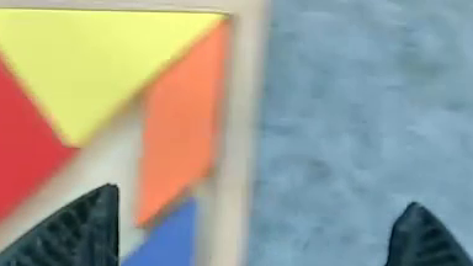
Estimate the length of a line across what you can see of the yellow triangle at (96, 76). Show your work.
Physical span ≈ 4.3 cm
Edge pixels: (95, 130), (98, 12)
Span in the image = √((98 - 95)² + (130 - 12)²) = 118 px
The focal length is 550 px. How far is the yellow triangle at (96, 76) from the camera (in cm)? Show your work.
Distance = focal length · physical span / span in the image = 550 · 4.3 / 118 = 20.0 cm
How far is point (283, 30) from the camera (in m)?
0.193
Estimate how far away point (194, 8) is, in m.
0.193
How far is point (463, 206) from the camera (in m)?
0.172
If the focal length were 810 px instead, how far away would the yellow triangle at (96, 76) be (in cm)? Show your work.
Distance = focal length · physical span / span in the image = 810 · 4.3 / 118 = 29.5 cm
